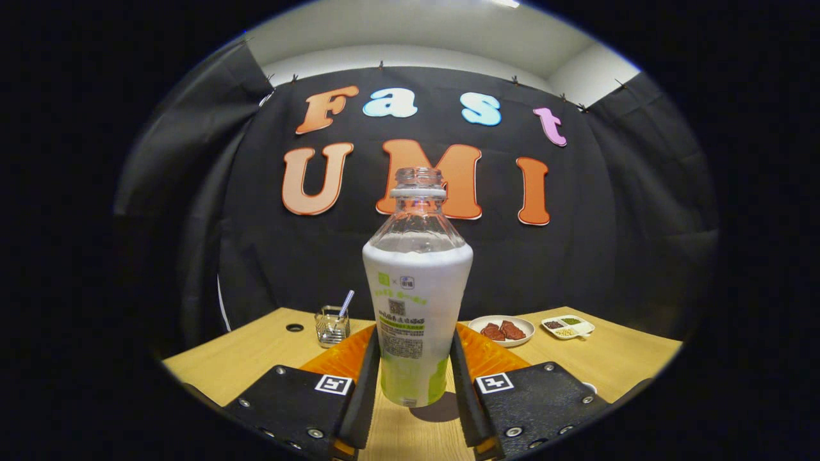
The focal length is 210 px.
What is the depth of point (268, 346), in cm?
33.3
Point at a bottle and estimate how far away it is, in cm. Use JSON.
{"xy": [416, 307], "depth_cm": 9.6}
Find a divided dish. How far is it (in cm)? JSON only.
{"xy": [568, 326], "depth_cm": 46.2}
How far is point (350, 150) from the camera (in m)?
0.655
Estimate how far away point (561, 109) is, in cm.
81.1
